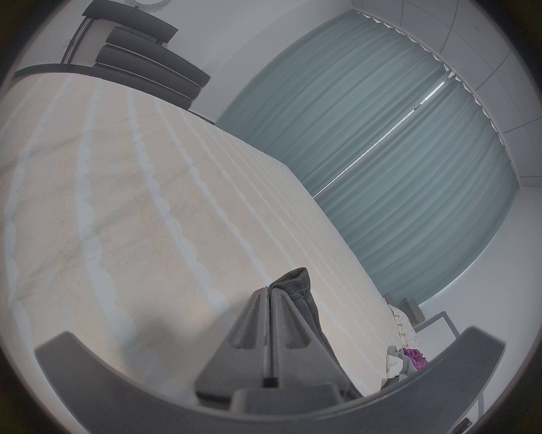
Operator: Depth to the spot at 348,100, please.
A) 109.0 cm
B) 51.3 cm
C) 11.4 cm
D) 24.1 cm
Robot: A
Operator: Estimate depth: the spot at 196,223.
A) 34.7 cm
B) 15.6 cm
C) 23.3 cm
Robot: B
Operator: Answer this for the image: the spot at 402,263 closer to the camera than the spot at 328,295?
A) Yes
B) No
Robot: B
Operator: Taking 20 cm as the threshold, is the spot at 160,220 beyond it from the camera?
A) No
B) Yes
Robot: A
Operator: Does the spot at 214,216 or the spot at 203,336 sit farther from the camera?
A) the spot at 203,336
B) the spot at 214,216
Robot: B
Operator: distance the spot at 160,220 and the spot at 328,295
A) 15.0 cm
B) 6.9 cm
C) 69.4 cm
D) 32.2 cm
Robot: D
